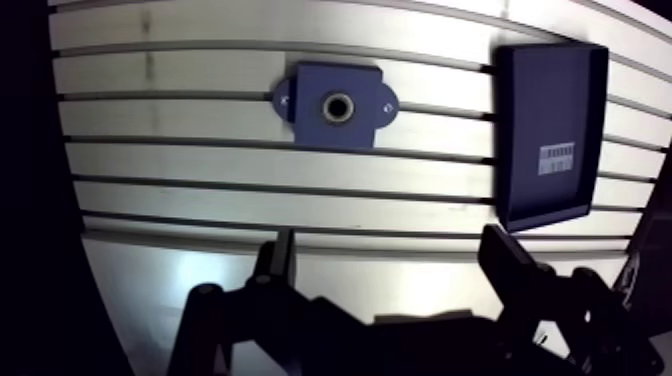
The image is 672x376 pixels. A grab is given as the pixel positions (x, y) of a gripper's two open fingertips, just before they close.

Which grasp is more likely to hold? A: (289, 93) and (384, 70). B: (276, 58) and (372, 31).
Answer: A

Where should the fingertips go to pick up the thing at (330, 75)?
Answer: [[288, 98], [383, 105]]

